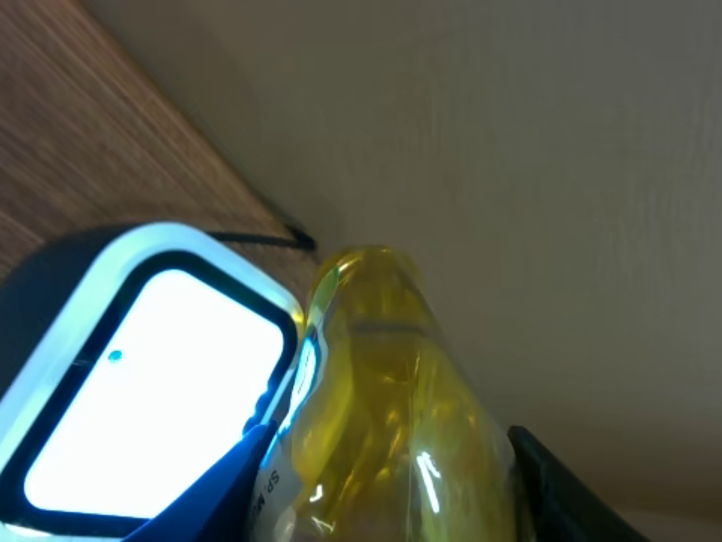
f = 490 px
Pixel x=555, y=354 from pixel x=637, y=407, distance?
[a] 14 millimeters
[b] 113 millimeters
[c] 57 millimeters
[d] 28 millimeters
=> b
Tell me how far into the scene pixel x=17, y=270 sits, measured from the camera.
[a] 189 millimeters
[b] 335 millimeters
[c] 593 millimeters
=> a
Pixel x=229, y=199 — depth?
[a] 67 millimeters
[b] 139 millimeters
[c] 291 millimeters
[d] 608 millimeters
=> c
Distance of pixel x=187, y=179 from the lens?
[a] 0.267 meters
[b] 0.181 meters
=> a
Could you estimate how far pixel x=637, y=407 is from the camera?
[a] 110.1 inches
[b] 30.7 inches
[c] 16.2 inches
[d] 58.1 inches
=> c
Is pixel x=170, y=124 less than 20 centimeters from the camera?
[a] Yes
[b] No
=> b
